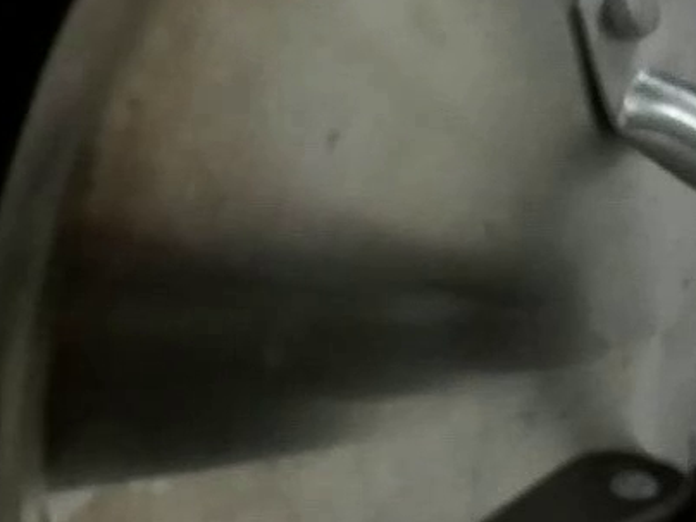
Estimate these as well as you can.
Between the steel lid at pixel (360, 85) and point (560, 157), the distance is 0.03 meters.
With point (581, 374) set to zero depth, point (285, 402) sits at -0.03 meters.
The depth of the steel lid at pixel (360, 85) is 0.15 meters.
